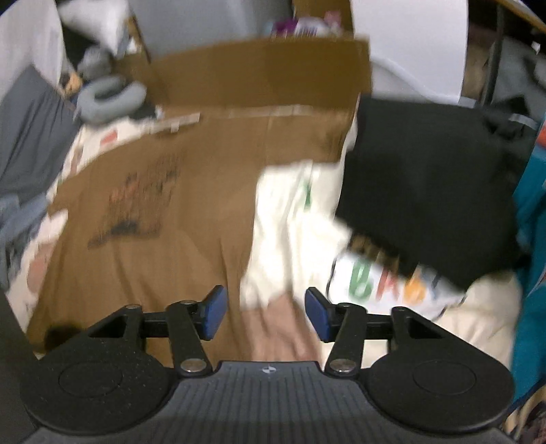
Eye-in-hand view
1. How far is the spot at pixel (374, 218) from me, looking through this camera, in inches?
11.1
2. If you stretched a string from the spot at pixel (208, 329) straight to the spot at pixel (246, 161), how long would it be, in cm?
37.1
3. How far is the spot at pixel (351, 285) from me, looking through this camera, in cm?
26.7
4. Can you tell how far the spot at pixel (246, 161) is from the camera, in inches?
16.6
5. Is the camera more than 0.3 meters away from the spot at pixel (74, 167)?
yes
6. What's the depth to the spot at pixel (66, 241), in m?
0.377
